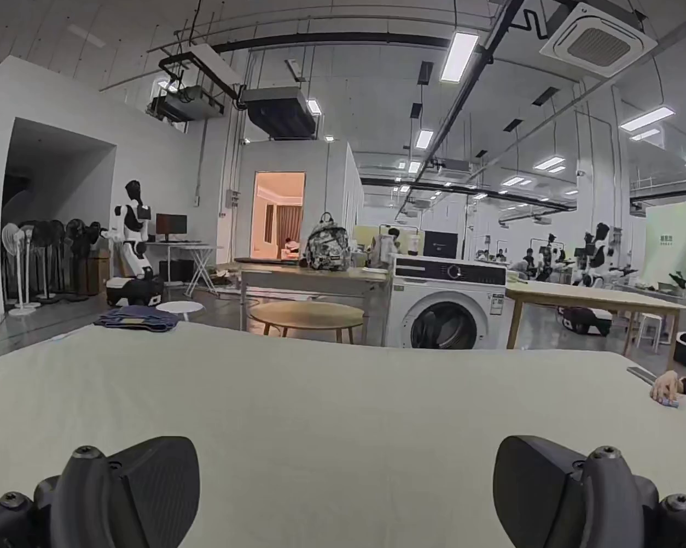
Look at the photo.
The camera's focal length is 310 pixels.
How far away does point (572, 366) sit from the point where this was shot? Reply in plain English.

It's 82.2 cm away.

Determine whether point (371, 339) is positioned farther from the camera than point (419, 390). Yes or no?

yes

Which one is deeper in the image, point (191, 155) or point (404, 523)? Reply in plain English.

Point (191, 155), I'd say.

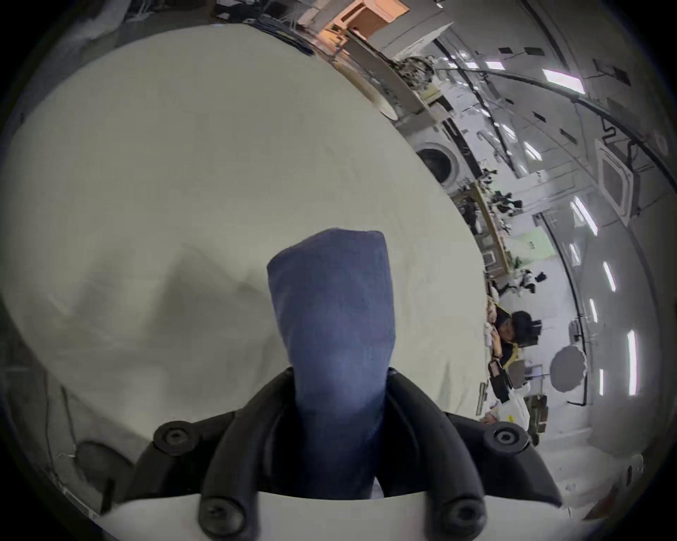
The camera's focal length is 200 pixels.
How far away does point (423, 256) sit from the point where this was shot? Reply in plain English.

It's 50.9 cm away.

Determine whether point (338, 128) is positioned farther from the camera than point (264, 137). Yes or no?

yes

Which one is deeper in the image, point (463, 348) or point (486, 312)? Reply in plain English.

Point (486, 312), I'd say.

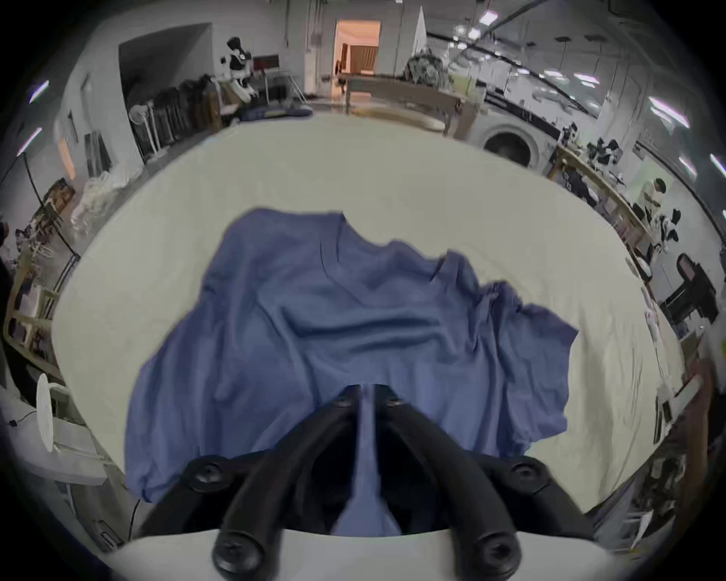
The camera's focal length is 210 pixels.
How far away does point (301, 292) sit from the point where this was shot? Reply in plain English.

It's 22.9 cm away.

Determine whether point (417, 326) is positioned farther from the camera than point (528, 215). Yes or no?

no

Which one is deeper in the image, point (422, 333) or point (413, 230)? Reply in plain English.

Point (413, 230), I'd say.

